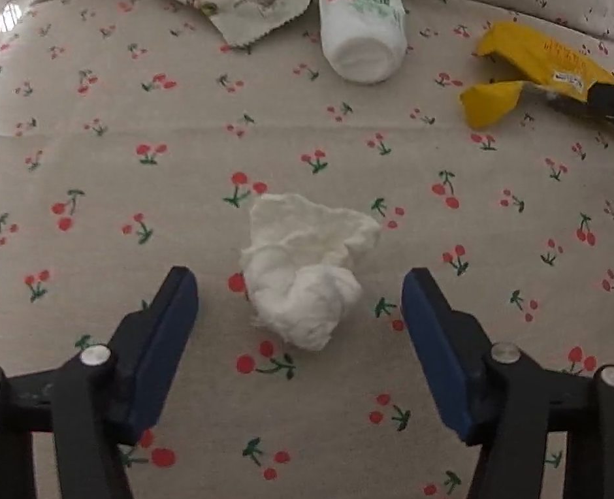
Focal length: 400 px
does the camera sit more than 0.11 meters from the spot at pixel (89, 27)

yep

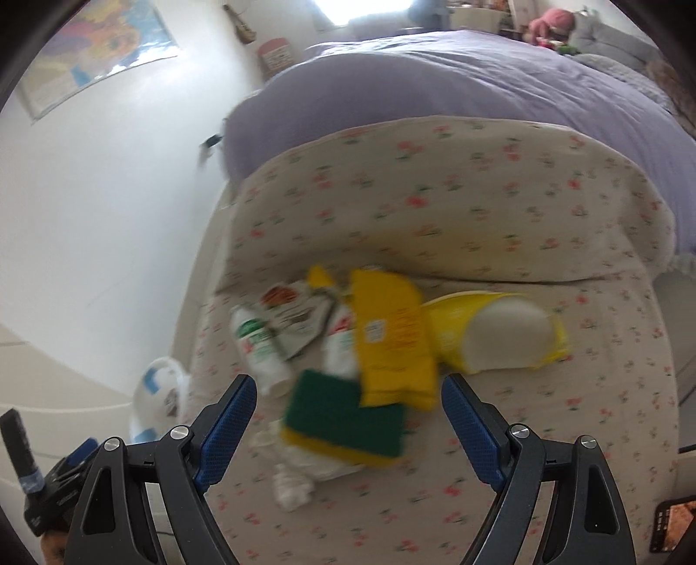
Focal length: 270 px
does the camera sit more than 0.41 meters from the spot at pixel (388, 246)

nope

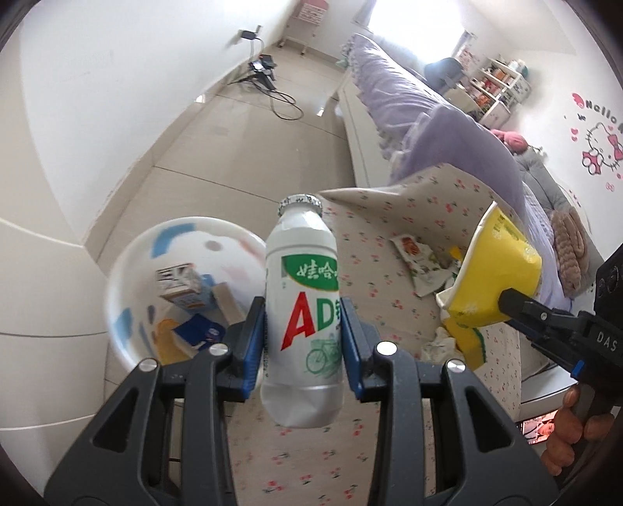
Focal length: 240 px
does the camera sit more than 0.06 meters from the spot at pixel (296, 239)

yep

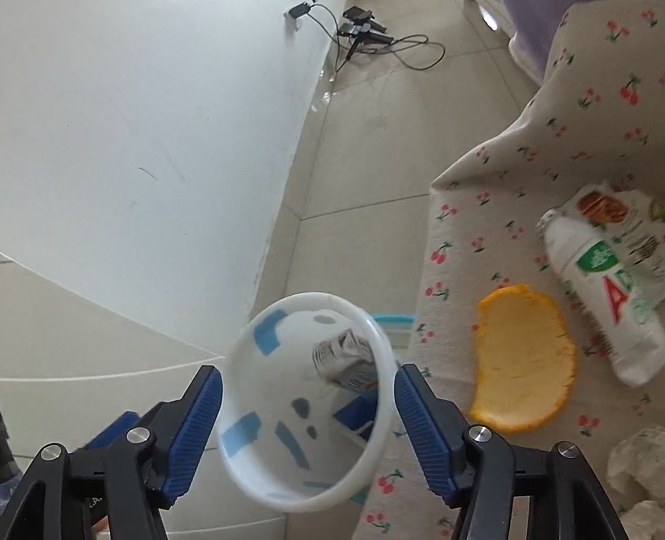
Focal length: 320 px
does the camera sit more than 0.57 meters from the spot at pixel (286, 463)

nope

